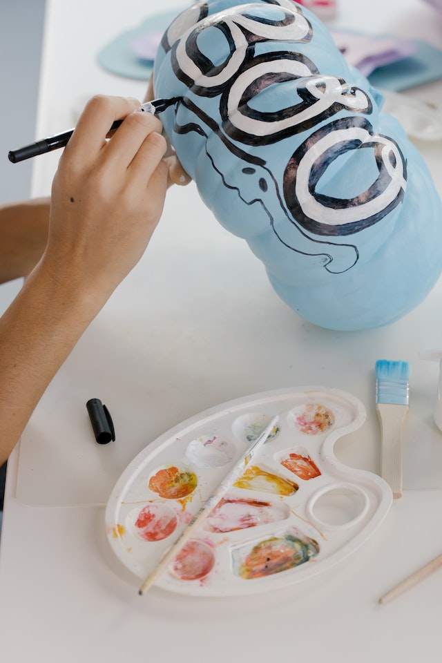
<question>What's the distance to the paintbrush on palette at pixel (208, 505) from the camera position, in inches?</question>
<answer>Close to 32.4in.</answer>
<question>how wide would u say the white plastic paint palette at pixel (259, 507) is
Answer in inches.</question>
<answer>Maybe 5.6in.</answer>
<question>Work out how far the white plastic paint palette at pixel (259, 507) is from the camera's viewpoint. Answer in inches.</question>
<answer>Estimated at 32.7in.</answer>
